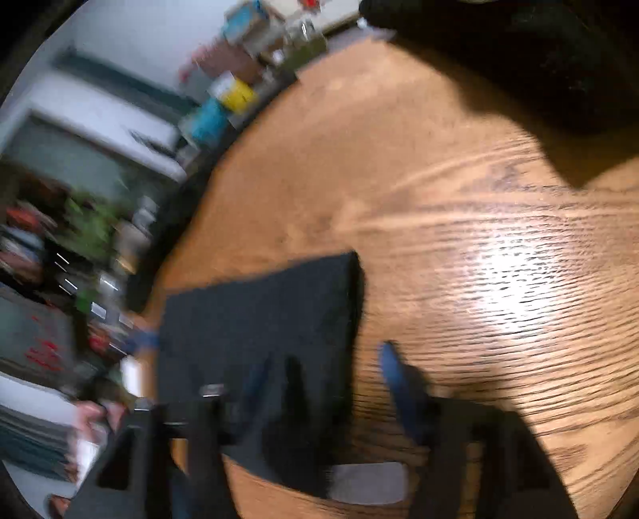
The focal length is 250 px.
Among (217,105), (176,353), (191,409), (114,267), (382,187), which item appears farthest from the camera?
(217,105)

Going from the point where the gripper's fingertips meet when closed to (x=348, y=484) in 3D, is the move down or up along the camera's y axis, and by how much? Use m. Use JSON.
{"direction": "down", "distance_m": 0.106}

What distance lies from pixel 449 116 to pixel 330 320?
7.98 inches

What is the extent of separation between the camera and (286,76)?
15.18 inches

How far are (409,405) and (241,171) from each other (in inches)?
15.25

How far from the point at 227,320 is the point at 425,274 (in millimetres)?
198

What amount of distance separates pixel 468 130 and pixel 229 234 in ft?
0.977

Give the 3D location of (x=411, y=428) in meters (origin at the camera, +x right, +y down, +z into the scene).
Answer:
(0.032, 0.054, 0.071)

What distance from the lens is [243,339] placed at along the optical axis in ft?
0.716

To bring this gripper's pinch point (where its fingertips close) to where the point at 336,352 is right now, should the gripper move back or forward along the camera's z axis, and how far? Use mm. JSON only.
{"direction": "forward", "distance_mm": 27}

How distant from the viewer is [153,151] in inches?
80.67

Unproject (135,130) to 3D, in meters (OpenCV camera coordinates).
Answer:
(-2.109, -1.672, 1.822)

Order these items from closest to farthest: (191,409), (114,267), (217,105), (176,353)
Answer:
(191,409), (176,353), (114,267), (217,105)

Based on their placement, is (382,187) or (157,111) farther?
(157,111)

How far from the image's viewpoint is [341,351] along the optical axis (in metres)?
0.156

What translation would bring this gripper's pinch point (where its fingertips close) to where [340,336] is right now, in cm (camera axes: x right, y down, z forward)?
(1.2, 0.3, 3.0)

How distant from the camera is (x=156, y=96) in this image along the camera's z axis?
1.820m

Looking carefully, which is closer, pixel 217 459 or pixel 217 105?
pixel 217 459

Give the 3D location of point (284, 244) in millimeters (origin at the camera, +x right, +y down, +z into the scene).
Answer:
(-35, -31, 234)

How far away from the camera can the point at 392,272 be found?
6.30 inches

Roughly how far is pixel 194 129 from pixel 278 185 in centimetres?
263.6

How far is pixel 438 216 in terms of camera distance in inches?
5.90

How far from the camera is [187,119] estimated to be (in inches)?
87.78

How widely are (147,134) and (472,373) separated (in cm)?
324.0

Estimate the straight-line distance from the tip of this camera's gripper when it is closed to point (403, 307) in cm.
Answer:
5.7

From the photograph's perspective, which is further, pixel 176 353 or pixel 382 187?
pixel 176 353

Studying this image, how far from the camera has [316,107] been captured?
29.2cm
